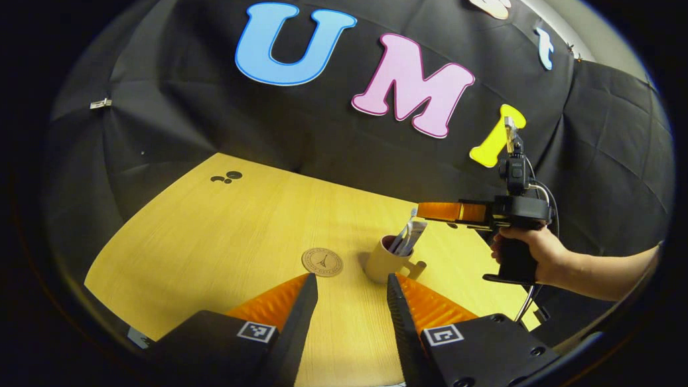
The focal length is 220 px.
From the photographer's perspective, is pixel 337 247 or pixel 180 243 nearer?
pixel 180 243

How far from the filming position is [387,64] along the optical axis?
51.1cm

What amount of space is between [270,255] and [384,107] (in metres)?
0.559

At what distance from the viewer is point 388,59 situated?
0.502m

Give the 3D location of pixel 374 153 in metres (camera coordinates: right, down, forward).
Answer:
(0.104, -0.154, 0.708)

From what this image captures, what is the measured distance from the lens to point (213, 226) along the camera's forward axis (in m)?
0.405

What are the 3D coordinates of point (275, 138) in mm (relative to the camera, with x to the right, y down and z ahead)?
(-233, -207, 664)

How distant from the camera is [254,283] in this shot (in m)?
0.324

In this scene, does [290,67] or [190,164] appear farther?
[190,164]

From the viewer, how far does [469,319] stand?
7.9 centimetres

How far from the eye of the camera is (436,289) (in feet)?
1.439

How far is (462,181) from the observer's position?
78.7cm

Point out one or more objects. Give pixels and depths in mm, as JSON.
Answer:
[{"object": "toothpaste tube", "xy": [415, 235], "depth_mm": 380}, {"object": "cream cup", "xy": [386, 262], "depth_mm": 396}, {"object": "wooden desktop", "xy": [211, 237], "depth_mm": 375}, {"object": "round brown coaster", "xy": [322, 262], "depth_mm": 428}]

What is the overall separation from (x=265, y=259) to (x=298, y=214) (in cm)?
20.1

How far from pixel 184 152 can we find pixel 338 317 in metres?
0.747

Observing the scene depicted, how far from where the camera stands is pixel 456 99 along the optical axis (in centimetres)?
57.9

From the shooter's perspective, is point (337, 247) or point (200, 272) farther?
point (337, 247)

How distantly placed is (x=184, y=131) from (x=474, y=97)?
3.337 ft
